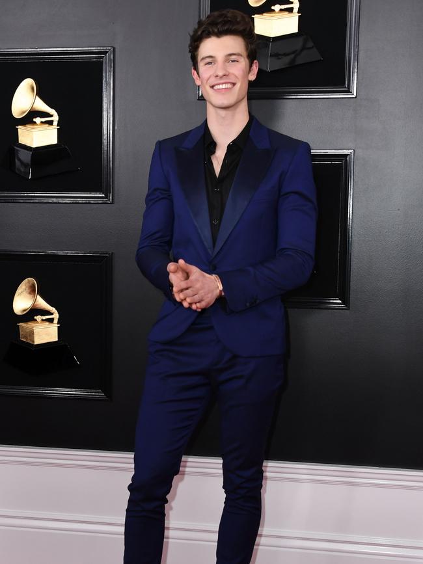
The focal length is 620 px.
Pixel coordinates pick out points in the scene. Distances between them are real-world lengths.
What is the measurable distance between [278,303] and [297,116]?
2.88 feet

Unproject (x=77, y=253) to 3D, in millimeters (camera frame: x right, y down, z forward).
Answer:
(-603, -129, 2801)

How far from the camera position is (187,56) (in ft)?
8.73

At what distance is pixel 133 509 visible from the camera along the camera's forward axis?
7.10 ft

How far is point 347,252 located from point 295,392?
65 cm

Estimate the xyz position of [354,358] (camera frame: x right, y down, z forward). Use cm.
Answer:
(62, 33, 270)

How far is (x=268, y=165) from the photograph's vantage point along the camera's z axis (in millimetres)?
2186

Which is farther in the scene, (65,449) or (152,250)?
(65,449)

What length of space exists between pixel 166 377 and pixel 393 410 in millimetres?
1097

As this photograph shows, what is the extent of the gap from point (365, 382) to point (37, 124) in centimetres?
184

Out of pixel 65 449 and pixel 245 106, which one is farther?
pixel 65 449

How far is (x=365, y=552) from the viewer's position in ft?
8.95

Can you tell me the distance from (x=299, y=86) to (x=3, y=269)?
1.56 metres

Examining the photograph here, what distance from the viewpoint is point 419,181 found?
8.55 feet

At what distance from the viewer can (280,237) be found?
2172 millimetres

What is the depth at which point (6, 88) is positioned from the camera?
2.80 meters

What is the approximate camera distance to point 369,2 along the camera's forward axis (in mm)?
2566

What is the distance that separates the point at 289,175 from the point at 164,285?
589 mm

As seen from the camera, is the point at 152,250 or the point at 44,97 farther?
the point at 44,97

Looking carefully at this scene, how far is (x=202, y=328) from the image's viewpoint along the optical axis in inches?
85.0

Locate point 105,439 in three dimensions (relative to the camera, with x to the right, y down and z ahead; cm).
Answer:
(-49, 73, 286)
